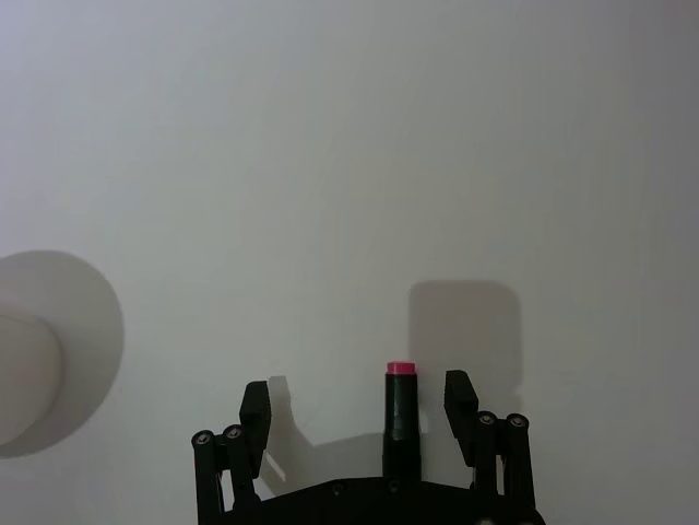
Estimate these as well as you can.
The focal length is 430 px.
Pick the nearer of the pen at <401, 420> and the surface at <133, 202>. The pen at <401, 420> is closest.
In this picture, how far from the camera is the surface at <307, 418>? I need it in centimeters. Around 20.1 cm.
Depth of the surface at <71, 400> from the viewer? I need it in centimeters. 20.1 cm.
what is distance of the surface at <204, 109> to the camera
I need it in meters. Somewhere near 0.245 m.
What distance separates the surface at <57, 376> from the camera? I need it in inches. 7.7 in, roughly.
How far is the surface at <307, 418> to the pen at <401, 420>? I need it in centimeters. I'd say 4.5 cm.
